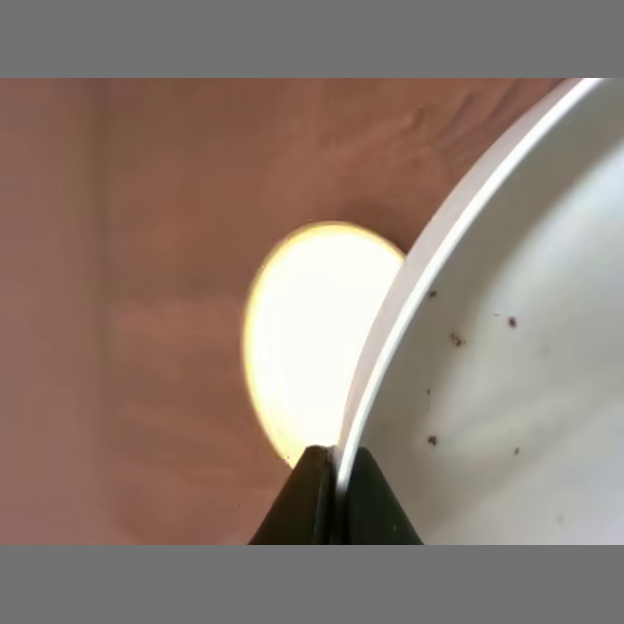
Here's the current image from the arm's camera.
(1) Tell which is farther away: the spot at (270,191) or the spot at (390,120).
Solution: Farther: the spot at (270,191)
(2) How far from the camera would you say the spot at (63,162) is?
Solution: Around 61.7cm.
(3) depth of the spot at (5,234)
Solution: The depth is 57.8cm.
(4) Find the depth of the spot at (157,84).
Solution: Approximately 55.8cm.
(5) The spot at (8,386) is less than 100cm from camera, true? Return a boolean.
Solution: true
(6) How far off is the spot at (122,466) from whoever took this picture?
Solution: Maybe 62.9cm.
